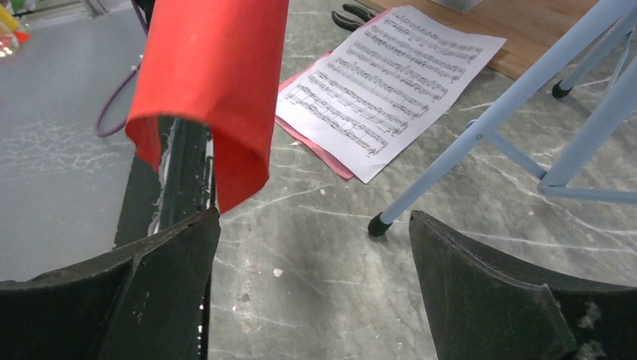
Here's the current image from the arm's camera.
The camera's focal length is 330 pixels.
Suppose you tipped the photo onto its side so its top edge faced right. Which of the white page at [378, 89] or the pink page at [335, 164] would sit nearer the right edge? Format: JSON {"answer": "the white page"}
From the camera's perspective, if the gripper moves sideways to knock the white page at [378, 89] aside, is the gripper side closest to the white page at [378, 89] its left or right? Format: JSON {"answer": "right"}
